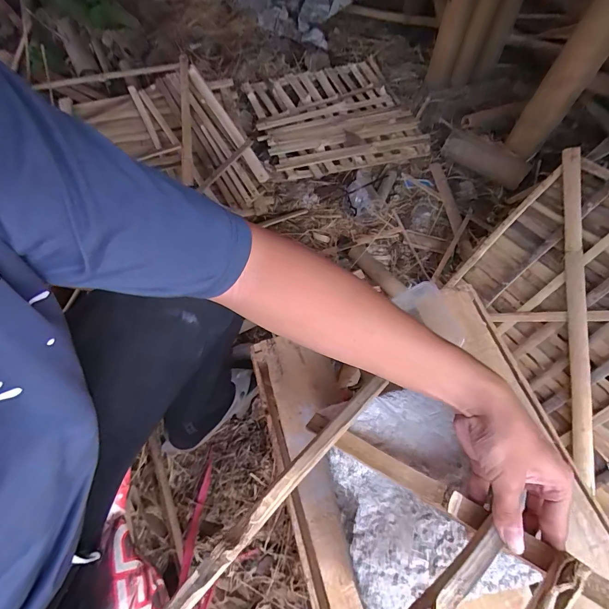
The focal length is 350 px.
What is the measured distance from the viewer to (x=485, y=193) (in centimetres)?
108.1

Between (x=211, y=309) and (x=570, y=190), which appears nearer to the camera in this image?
(x=211, y=309)

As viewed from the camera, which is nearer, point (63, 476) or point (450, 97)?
point (63, 476)

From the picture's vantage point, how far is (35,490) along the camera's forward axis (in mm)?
291

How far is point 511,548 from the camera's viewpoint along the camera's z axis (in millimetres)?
287

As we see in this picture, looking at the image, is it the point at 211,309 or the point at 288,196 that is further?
the point at 288,196

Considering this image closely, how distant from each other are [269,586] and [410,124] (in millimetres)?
1355

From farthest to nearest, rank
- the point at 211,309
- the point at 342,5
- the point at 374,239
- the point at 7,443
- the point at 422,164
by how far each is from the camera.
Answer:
the point at 342,5
the point at 422,164
the point at 374,239
the point at 211,309
the point at 7,443

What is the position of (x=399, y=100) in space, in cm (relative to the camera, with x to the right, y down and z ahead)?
(35.1, -75.7, 130.4)

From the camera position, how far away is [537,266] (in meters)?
0.79

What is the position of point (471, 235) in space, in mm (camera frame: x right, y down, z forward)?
(475, -196, 1002)

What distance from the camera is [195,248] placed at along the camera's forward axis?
26.0 cm

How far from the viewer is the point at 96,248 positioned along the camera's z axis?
0.695 feet

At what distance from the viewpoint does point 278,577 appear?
65.2cm

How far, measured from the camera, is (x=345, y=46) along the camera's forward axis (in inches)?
55.90

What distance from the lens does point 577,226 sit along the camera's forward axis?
0.75 meters

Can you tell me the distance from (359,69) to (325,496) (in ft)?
4.63

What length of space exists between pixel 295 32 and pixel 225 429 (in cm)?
151.3

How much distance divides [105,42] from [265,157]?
2.326ft

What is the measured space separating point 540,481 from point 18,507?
1.387 feet

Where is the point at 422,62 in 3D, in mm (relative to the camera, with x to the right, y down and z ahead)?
(478, -978, 1422)

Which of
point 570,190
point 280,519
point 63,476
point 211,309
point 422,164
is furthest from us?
point 422,164

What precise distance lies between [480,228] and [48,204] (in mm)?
1042
